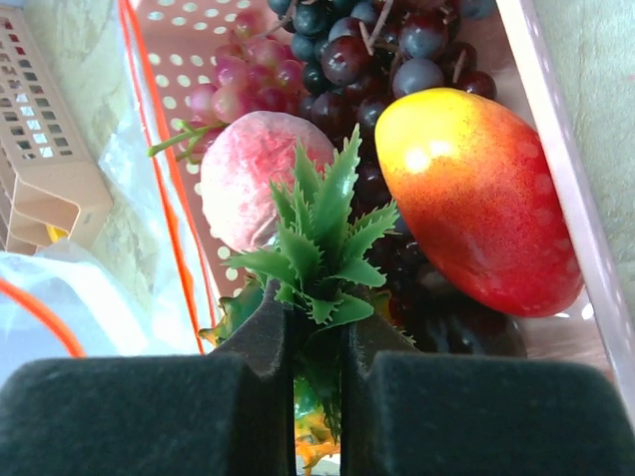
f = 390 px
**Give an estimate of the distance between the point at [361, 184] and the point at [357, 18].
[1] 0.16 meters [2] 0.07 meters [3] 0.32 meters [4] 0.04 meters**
2

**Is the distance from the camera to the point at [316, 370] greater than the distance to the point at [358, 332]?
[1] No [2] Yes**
2

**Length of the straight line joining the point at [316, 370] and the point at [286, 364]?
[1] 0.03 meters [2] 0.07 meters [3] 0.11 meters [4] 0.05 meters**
1

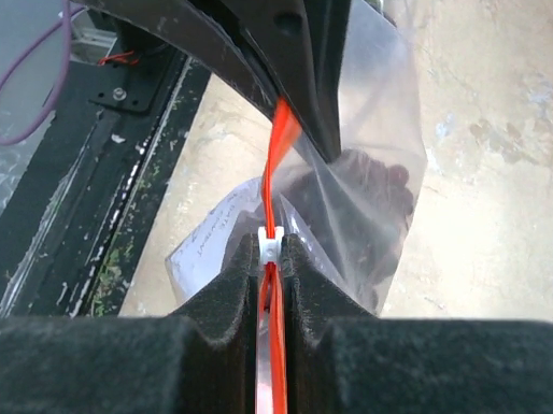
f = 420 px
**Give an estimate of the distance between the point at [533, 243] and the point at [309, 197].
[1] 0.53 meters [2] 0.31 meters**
2

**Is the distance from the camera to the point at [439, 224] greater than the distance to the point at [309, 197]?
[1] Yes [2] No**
1

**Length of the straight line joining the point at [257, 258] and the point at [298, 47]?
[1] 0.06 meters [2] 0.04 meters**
1

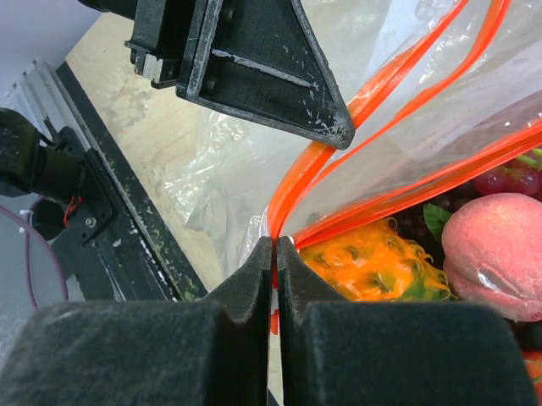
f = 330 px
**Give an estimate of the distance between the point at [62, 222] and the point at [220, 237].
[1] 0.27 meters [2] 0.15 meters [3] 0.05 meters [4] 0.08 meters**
1

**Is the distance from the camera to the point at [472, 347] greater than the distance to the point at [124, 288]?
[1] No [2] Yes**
1

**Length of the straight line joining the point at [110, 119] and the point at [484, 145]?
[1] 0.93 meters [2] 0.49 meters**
2

